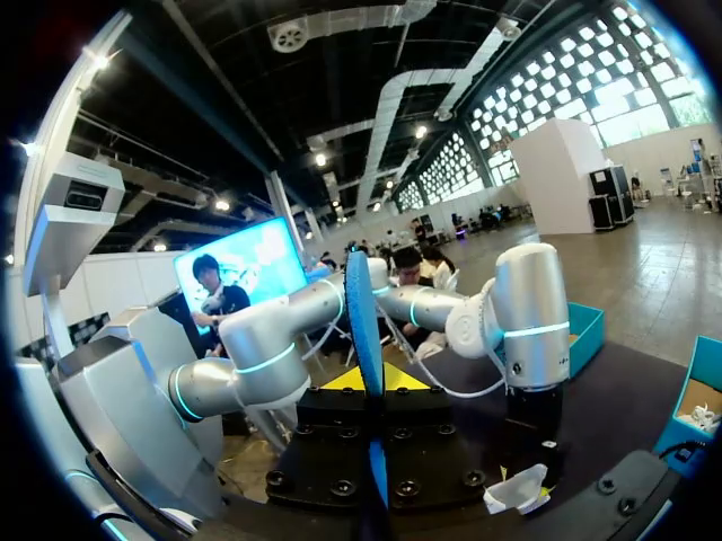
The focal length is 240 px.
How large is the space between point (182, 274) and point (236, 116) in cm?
489.9

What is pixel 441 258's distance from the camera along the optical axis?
7.829 feet

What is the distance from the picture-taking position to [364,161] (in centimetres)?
734.5

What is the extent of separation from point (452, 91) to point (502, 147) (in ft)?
7.711

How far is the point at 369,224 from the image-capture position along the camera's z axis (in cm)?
769.1

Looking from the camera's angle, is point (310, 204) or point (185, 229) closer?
point (185, 229)

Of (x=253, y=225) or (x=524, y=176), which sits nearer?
(x=253, y=225)

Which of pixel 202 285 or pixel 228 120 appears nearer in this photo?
pixel 202 285

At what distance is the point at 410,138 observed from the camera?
7118 millimetres

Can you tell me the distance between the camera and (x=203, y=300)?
147.4 centimetres

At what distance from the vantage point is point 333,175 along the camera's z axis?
760.3cm

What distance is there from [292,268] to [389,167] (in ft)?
23.620

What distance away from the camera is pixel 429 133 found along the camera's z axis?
281.88 inches

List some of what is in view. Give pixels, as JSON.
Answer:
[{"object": "insole", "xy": [363, 327]}]

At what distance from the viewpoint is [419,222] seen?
25.129 ft

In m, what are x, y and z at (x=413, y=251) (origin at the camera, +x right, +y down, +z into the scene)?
(0.253, -0.176, 1.636)

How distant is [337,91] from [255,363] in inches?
248.55

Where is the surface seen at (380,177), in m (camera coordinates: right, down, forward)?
(0.129, -3.507, 7.842)
